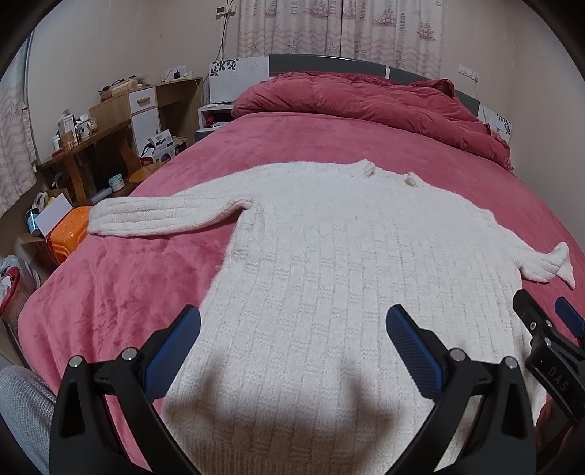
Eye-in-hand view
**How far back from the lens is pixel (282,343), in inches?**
7.0 inches.

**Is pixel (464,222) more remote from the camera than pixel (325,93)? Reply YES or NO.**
NO.

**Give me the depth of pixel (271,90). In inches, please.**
36.7 inches.

